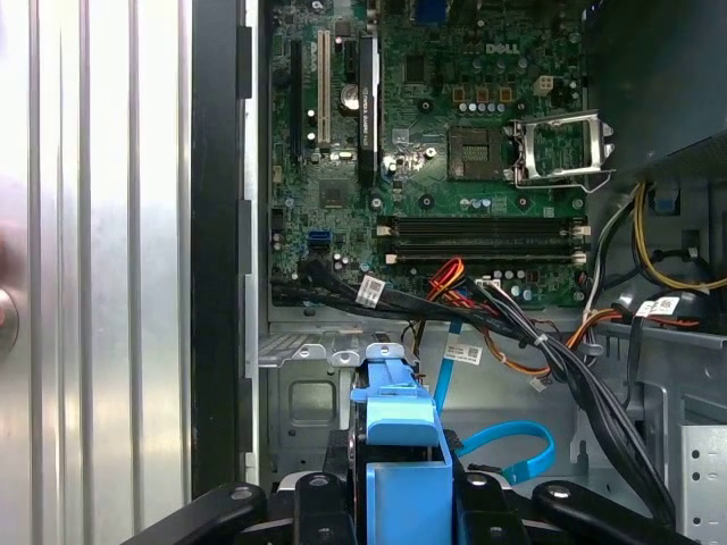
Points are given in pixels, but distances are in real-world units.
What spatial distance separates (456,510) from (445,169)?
0.928 ft

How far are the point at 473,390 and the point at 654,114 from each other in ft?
0.76

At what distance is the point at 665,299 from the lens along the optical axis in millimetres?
271

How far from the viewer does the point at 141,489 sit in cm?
36.0

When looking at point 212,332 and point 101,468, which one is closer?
point 212,332

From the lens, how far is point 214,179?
0.615ft

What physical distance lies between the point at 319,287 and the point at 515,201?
0.558 ft

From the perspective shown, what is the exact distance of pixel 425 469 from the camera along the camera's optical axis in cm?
11.0

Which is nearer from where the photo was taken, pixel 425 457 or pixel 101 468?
pixel 425 457

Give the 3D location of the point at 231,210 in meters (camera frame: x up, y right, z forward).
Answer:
(0.028, -0.054, 0.188)

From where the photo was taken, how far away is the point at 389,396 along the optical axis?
0.13 meters

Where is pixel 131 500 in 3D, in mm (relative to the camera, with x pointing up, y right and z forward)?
(-178, -184, 357)

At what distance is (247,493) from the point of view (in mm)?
105

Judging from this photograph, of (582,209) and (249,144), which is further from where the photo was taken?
(582,209)

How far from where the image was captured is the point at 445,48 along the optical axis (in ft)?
1.16

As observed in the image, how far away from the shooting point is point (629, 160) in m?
0.31

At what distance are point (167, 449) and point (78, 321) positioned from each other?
4.91 inches

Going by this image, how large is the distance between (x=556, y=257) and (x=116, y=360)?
0.35 meters

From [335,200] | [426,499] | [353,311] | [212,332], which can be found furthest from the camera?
[335,200]

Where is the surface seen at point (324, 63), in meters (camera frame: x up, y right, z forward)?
(0.164, -0.028, 0.342)

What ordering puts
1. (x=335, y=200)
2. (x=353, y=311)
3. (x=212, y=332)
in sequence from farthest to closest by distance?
(x=335, y=200) > (x=353, y=311) > (x=212, y=332)

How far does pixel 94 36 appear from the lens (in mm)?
364

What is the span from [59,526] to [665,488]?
0.43 meters
